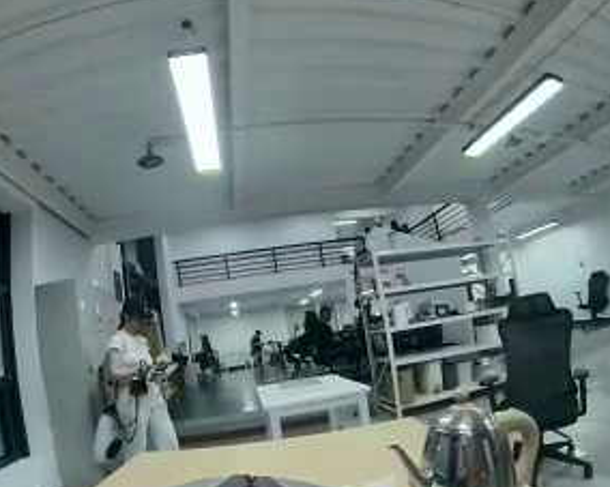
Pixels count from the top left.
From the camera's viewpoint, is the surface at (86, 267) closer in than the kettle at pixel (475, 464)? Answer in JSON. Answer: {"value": false}
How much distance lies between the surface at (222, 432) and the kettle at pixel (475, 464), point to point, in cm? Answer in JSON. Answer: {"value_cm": 333}
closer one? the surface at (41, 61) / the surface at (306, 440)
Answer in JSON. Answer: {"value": "surface at (306, 440)"}
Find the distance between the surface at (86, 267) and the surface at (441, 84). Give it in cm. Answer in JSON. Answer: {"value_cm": 396}
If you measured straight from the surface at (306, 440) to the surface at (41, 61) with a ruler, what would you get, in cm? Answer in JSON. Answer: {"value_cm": 237}
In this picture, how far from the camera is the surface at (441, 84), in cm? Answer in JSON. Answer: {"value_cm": 256}
